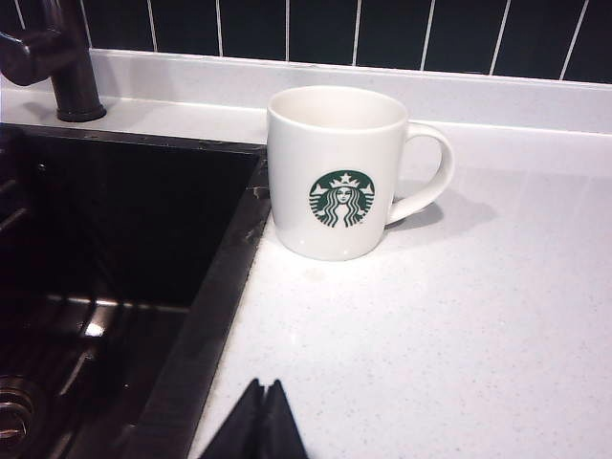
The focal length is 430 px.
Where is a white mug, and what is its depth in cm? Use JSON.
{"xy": [337, 138], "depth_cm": 23.4}
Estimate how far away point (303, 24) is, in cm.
48.5
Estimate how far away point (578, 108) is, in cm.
49.2
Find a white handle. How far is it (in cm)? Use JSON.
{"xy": [432, 190], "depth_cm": 30.3}
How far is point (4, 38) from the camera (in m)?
0.370
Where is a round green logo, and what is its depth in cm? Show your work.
Position in the image: (342, 193)
Endpoints: (310, 198), (373, 198)
Size in the image = 373 − 310 = 63 px
Real size ≈ 3.8 cm
Depth = focal length × real size / size in the image = 430 × 3.8 / 63 = 25.9 cm
